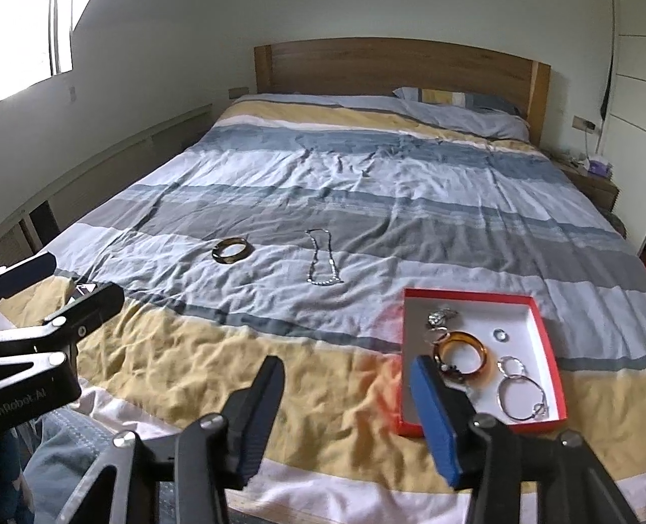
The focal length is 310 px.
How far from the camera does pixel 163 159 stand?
1786 mm

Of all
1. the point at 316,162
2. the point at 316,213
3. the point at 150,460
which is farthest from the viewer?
the point at 316,162

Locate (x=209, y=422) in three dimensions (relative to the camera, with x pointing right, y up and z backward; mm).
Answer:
(-35, -47, -79)

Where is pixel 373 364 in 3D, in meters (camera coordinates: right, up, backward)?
(0.063, -0.130, -0.374)

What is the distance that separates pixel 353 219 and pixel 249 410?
0.592 metres

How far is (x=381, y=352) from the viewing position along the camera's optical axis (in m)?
0.387

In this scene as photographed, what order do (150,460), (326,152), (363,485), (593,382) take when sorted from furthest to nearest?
(326,152)
(593,382)
(363,485)
(150,460)

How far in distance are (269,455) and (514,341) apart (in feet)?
1.180

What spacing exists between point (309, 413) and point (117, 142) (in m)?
1.785

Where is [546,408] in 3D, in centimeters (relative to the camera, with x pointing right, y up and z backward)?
(27.8, -18.1, -27.9)

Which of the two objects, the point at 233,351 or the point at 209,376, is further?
the point at 233,351

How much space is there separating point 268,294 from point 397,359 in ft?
0.728

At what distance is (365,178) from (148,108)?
156.3cm

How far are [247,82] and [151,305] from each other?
6.509ft

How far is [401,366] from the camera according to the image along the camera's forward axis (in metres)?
0.360

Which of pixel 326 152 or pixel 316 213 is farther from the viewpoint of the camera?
pixel 326 152

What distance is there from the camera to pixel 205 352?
0.396 meters

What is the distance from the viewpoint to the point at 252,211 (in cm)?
70.8

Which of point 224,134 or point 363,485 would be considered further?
point 224,134

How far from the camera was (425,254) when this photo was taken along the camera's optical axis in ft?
1.788

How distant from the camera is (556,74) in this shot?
4.027ft

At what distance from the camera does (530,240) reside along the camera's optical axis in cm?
56.3

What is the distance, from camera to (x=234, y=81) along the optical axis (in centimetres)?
191.5
